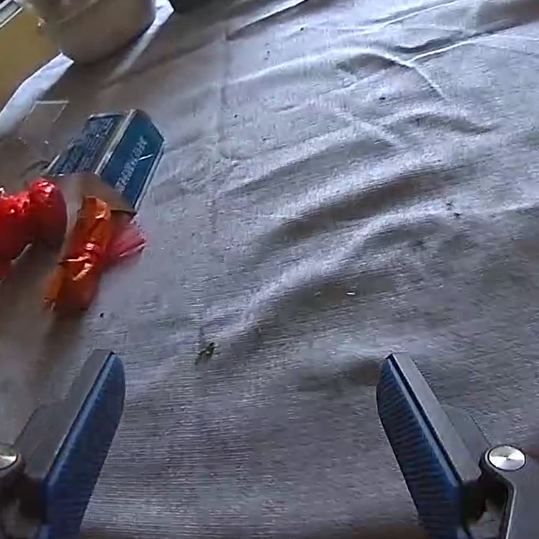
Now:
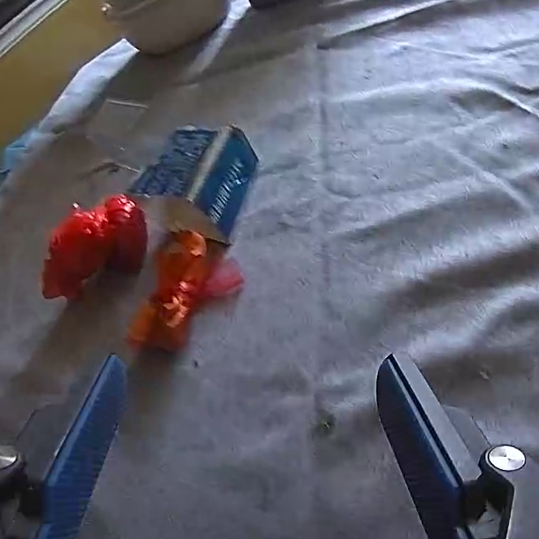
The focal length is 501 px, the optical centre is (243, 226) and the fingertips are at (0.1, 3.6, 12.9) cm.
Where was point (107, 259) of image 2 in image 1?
[32, 239]
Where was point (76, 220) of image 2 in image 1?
[2, 203]
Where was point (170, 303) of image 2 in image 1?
[74, 260]
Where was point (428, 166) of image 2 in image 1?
[311, 124]
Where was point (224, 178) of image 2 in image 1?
[129, 154]
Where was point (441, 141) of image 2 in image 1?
[325, 101]
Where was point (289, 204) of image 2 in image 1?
[188, 172]
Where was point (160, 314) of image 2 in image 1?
[68, 273]
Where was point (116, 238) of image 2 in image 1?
[37, 217]
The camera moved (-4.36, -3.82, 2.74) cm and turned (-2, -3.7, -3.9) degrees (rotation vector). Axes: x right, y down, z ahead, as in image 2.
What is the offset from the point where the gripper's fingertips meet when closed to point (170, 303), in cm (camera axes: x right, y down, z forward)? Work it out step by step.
Match in image 1: (74, 260)
Lens distortion: small
Without the rotation = (74, 260) rotated by (2, 3.7, 3.9) degrees = (108, 232)
Disparity in y = 232 − 303 = -71 px
Pixels from centre = 232 − 226 = 6 px
Depth = (focal length × move down − pixels from centre × move ahead) / disparity = (501 × (-3.82) − 6 × 2.74) / (-71) = (-1913.82 − 16.44) / (-71) = -1930.26 / (-71) = 27.2 cm
Right of the camera = (x − centre x) × depth / focal length = (170 − 243) × 27.2 / 501 = -4.0 cm
Down from the camera = (y − centre y) × depth / focal length = (303 − 226) × 27.2 / 501 = 4.2 cm
From the fingertips = (right, down, depth) − fingertips = (-4.0, 4.2, 27.2) − (0.1, 3.6, 12.9) = (-4.1, 0.6, 14.3) cm
Would the fingertips close on that exact spot? no
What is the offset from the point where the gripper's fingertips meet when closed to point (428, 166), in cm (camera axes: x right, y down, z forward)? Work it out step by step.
Match in image 1: (311, 124)
Lens distortion: too large to triangulate
Depth by eye ≈ 29.3 cm
Right of the camera ≈ 11.4 cm
Down from the camera ≈ -3.7 cm
From the fingertips = (right, down, depth) − fingertips = (11.4, -3.7, 29.3) − (0.1, 3.6, 12.9) = (11.3, -7.3, 16.4) cm
Would the fingertips close on that exact spot? no
